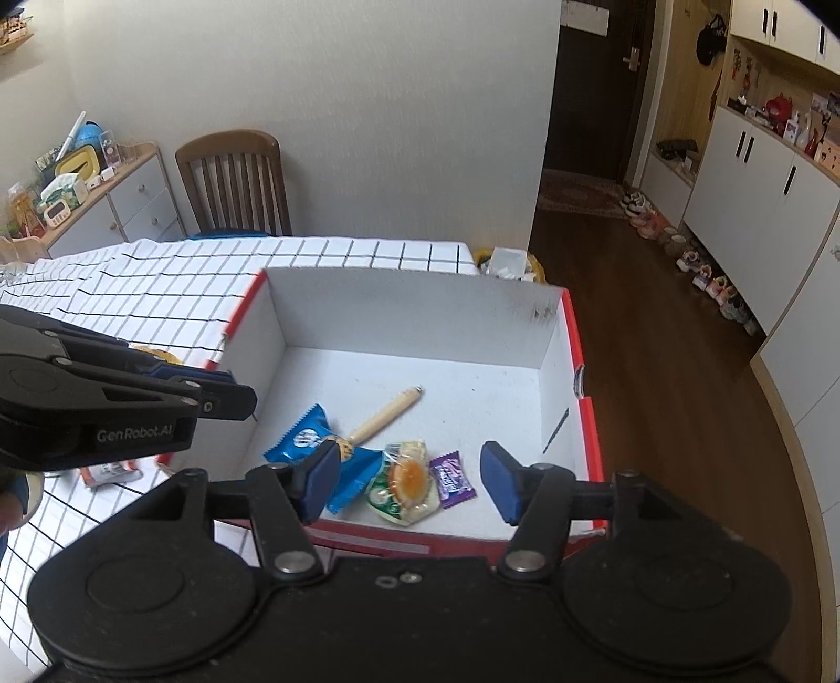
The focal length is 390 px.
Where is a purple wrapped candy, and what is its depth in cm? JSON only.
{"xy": [452, 479], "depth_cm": 29.3}
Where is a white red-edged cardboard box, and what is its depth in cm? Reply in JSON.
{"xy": [399, 316], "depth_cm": 35.0}
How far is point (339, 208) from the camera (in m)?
1.165
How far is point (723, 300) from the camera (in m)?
1.470
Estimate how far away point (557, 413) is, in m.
0.284
